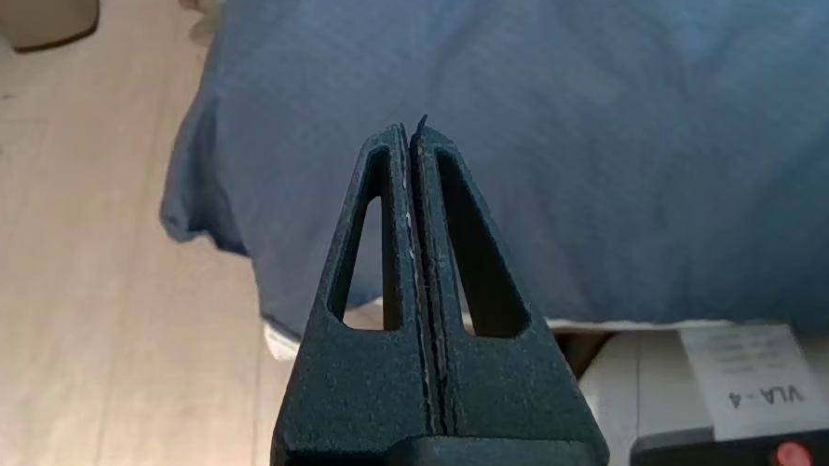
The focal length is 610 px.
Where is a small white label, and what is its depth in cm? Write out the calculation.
Pixel: (760, 392)
Edge pixels: (699, 385), (811, 372)
Apparent size = √((811 - 699)² + (385 - 372)²) = 113 px
Real size ≈ 9.7 cm
Distance from the camera = focal length · real size / apparent size = 610 · 9.7 / 113 = 52.4 cm
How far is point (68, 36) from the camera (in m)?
1.148
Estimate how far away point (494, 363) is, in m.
0.078
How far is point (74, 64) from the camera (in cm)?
112.3
